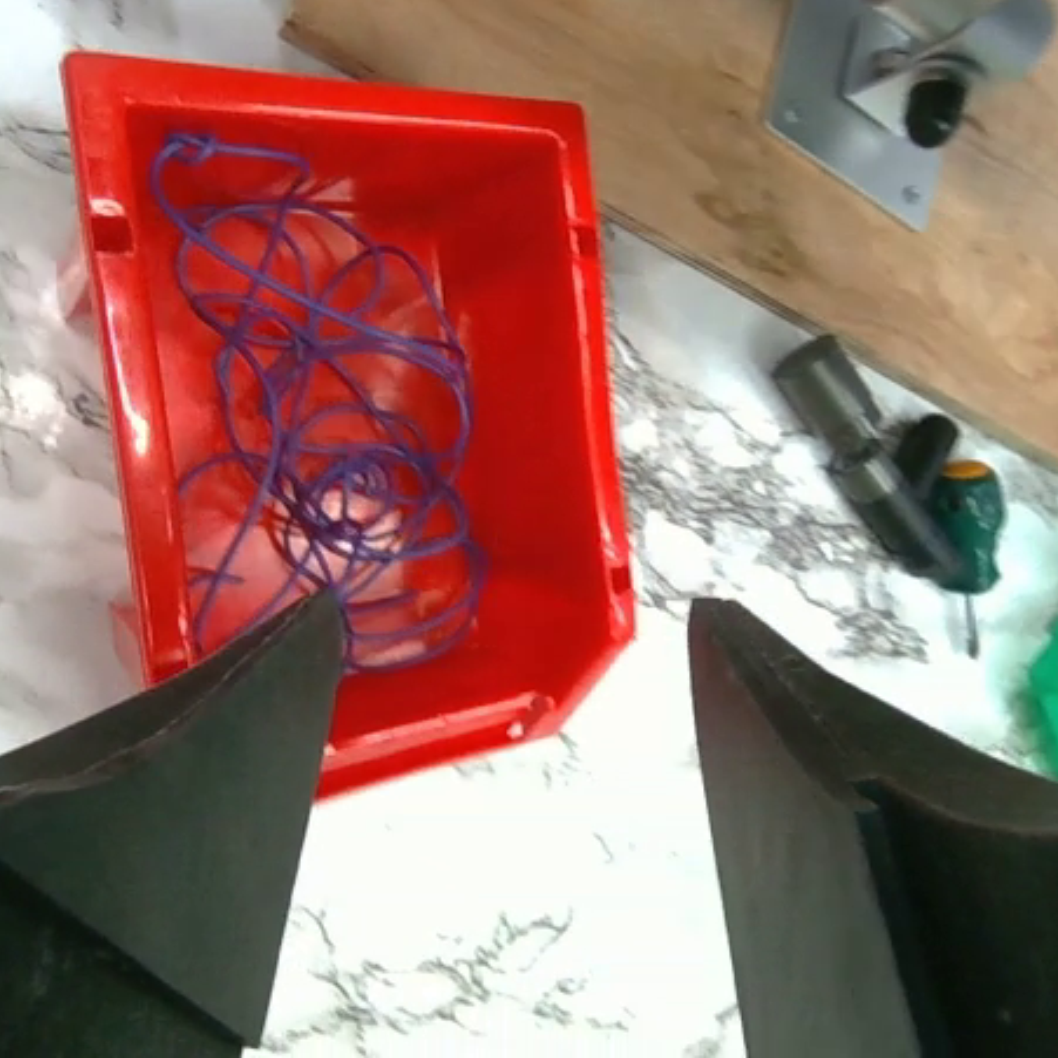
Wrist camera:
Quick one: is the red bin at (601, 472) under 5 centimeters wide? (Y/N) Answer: N.
